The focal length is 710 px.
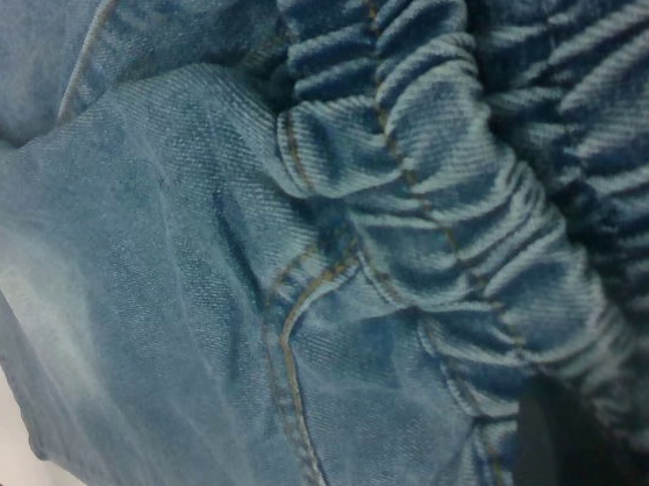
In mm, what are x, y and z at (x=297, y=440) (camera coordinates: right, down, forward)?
(-7, 53, 192)

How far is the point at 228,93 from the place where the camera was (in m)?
0.14

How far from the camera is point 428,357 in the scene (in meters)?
0.13

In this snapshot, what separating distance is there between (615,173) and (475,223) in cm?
2.0

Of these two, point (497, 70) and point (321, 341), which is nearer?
point (497, 70)

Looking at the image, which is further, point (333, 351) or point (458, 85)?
point (333, 351)

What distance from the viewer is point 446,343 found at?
12.6 centimetres

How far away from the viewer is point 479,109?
0.10 m

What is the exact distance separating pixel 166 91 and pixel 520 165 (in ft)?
0.28

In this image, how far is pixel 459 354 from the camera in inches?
4.88

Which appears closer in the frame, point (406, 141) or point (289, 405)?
point (406, 141)

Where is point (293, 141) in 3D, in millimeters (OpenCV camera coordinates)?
(-5, -18, 123)

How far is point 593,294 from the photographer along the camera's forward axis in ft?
0.33

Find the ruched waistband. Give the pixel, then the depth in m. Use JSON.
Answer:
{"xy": [449, 184], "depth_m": 0.105}

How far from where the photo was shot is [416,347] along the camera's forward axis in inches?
5.25

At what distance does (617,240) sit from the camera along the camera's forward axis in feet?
0.33
